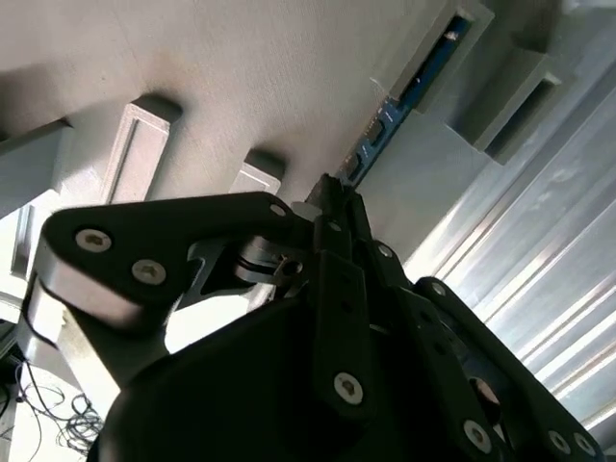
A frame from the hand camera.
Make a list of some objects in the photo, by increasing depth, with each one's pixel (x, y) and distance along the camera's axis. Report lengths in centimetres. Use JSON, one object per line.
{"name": "gray plastic slot holder", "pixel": [410, 44], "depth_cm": 12.2}
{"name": "gray plastic slot holder", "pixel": [521, 93], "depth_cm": 12.6}
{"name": "gray plastic slot holder", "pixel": [143, 134], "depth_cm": 14.8}
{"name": "gray plastic slot holder", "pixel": [260, 170], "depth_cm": 15.3}

